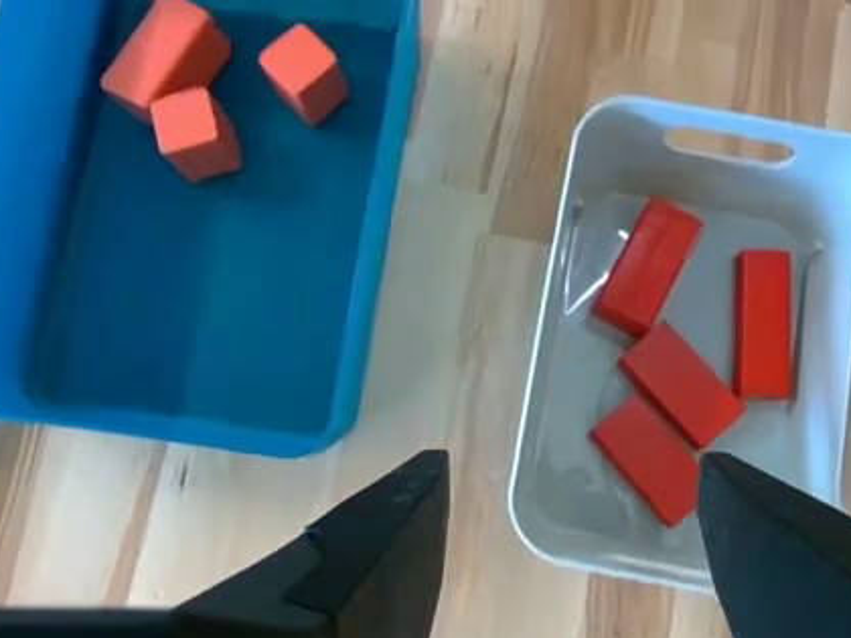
(1) Working left-to-right across the frame, which of the red block at (635, 438) and the orange block at (177, 51) gets handled last, the orange block at (177, 51) or the red block at (635, 438)?
A. the orange block
B. the red block
Solution: B
(2) Would the orange block at (177, 51) have to shift left in the image to move horizontally toward the red block at (635, 438)?
A. yes
B. no
Solution: B
(3) If you pan a magnifier downward starting at the photo's top edge, which of the red block at (635, 438) or the orange block at (177, 51) does it pass over first?
A. the orange block
B. the red block
Solution: A
(4) If the photo were rotated 180 degrees, which side would the blue rectangular bin at (148, 304) end up on, right or left?
A. left
B. right
Solution: B
